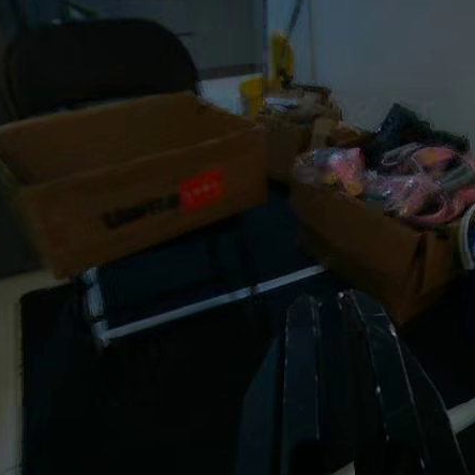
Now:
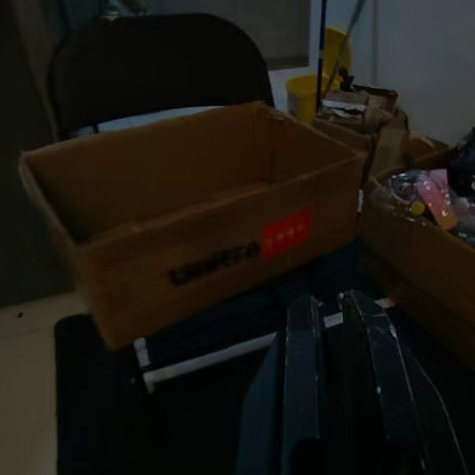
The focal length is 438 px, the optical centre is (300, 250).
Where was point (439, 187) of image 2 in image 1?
[349, 161]
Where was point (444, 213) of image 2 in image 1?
[351, 181]
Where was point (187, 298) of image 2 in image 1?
[120, 240]
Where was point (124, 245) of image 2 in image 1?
[62, 189]
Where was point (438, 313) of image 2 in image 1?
[355, 270]
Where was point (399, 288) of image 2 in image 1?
[325, 253]
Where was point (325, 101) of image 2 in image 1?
[267, 98]
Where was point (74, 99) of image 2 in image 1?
[28, 89]
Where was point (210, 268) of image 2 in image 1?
[138, 215]
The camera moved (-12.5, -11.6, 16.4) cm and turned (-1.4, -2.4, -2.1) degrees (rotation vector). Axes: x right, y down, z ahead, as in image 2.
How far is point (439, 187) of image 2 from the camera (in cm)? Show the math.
Same point in image 1: (349, 161)
Lens distortion: small
Without the rotation = (349, 161) rotated by (1.4, 2.4, 2.1) degrees = (371, 151)
Parallax in x = 371 − 439 = -68 px
Pixels from centre = 371 − 300 = 71 px
Depth = (focal length × move right − pixels from centre × move ahead) ÷ parallax = (438 × (-12.5) − 71 × 16.4) ÷ (-68) = (-5475 − 1164.4) ÷ (-68) = -6639.4 ÷ (-68) = 97.6 cm
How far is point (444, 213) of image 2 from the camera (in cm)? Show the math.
Same point in image 1: (351, 181)
Lens distortion: small
Without the rotation = (351, 181) rotated by (1.4, 2.4, 2.1) degrees = (373, 172)
Parallax in x = 373 − 444 = -71 px
Pixels from centre = 373 − 300 = 73 px
Depth = (focal length × move right − pixels from centre × move ahead) ÷ parallax = (438 × (-12.5) − 73 × 16.4) ÷ (-71) = (-5475 − 1197.2) ÷ (-71) = -6672.2 ÷ (-71) = 94.0 cm
